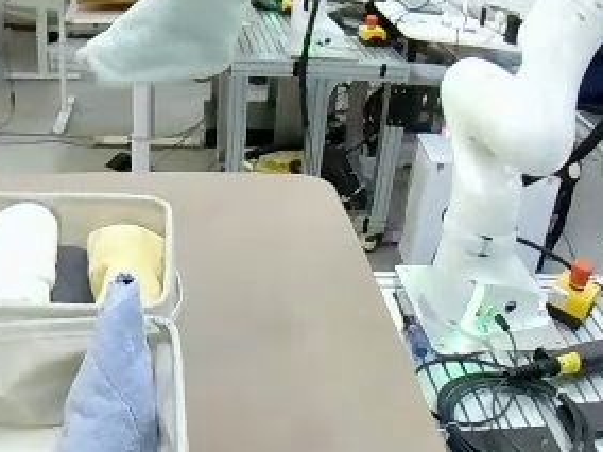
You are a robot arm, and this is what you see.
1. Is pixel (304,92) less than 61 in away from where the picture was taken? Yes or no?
no
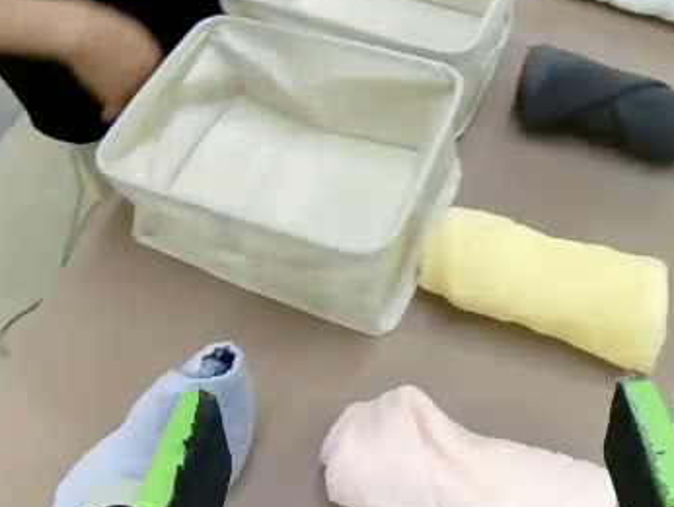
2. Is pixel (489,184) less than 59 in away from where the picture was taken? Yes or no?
yes
